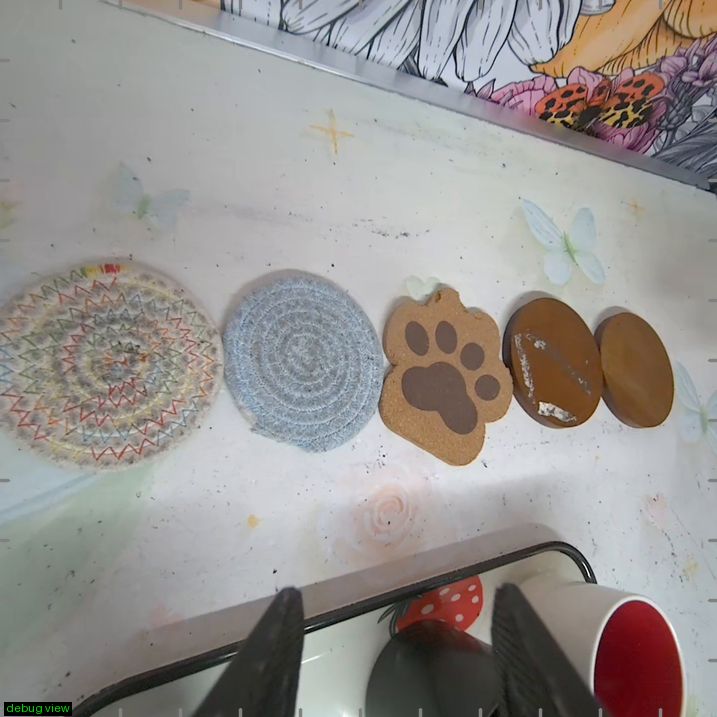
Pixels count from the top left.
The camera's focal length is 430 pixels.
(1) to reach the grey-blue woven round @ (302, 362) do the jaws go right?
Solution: no
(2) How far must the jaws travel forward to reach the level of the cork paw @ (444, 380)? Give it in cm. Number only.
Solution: 22.5
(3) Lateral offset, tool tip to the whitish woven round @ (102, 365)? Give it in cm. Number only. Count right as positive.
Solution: -15.3
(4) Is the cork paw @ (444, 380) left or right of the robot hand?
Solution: right
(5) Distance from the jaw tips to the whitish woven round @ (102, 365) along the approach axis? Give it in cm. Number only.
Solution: 14.4
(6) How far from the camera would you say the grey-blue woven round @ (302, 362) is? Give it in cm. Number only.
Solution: 27.8
